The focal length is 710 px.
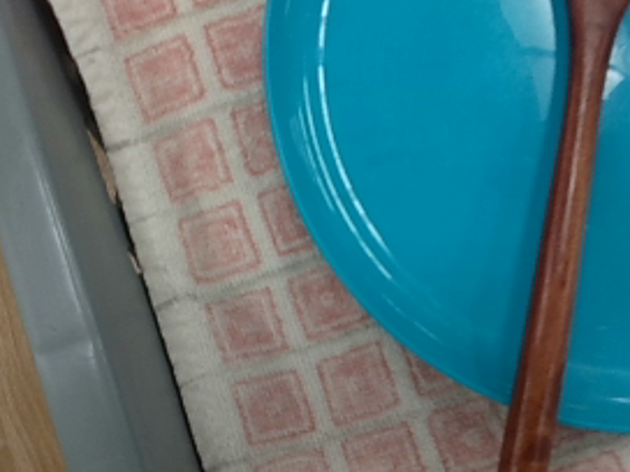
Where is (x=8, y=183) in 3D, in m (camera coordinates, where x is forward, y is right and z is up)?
(0.158, -0.067, 0.011)

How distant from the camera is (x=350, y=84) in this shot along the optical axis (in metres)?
0.172

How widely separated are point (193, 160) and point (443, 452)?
95 millimetres

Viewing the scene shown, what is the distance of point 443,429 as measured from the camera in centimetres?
17.6

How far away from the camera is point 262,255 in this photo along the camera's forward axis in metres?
0.177

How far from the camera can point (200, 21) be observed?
180 millimetres

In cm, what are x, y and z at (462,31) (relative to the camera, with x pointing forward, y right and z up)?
(17.0, 3.5, 4.9)

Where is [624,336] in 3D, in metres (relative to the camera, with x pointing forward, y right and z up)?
(0.167, 0.073, -0.024)

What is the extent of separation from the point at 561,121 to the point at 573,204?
0.023m

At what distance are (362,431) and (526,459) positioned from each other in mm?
40

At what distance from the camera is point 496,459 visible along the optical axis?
17.3 cm

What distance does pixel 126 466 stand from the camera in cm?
15.3

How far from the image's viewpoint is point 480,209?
170 millimetres

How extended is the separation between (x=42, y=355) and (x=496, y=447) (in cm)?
10.7

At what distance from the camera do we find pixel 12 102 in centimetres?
15.9

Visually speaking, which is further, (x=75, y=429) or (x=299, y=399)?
(x=299, y=399)

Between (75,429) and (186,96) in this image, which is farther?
(186,96)

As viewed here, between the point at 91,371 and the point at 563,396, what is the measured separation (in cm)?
10.7

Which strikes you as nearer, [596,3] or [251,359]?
[596,3]

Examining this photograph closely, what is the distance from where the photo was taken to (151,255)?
0.179 meters

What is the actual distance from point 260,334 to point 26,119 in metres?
0.074
